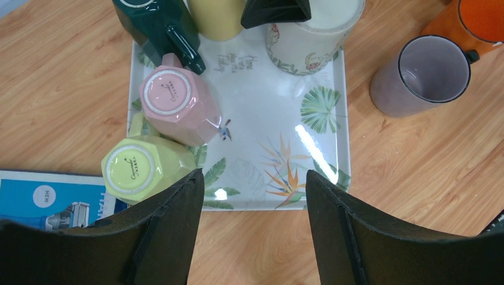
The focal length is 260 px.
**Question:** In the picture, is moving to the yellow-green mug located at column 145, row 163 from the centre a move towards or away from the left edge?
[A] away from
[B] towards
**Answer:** [B]

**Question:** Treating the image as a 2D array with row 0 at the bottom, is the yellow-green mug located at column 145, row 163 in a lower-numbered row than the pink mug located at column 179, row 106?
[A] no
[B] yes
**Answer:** [B]

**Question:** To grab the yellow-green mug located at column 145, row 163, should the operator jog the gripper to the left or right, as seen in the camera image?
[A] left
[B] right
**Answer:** [A]

